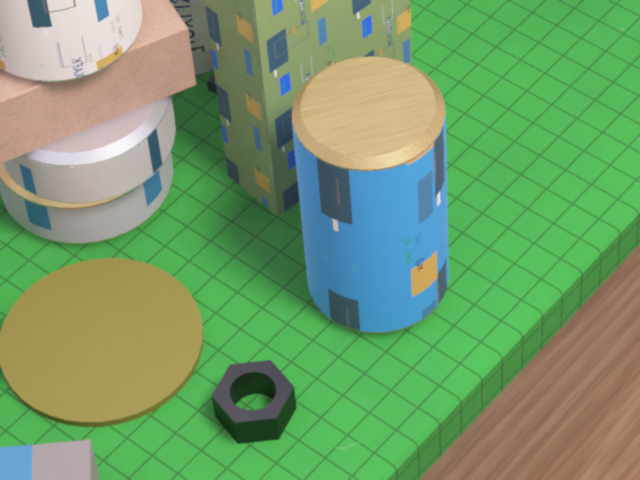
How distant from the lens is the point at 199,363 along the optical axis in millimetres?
1029

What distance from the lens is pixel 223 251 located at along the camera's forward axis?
1.070 metres

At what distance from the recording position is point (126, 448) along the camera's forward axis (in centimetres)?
100.1

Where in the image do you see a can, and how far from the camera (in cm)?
[373,192], 95.2 cm

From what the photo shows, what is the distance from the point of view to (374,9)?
103.8 centimetres

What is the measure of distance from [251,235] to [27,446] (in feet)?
0.552

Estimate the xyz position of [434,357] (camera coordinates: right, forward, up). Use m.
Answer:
(0.052, 1.023, -0.054)

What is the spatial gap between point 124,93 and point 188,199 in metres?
0.086

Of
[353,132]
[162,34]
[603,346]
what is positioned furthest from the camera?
[603,346]

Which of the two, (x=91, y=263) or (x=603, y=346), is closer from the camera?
(x=91, y=263)

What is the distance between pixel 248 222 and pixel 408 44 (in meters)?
0.115

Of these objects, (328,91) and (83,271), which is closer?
(328,91)

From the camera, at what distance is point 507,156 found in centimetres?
109.8

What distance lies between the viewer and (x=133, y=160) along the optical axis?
1033mm

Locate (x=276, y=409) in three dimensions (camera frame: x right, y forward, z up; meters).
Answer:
(-0.019, 0.989, -0.075)

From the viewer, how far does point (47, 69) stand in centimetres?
98.5

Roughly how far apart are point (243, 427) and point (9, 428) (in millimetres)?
109

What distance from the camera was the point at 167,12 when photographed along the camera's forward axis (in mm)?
1021
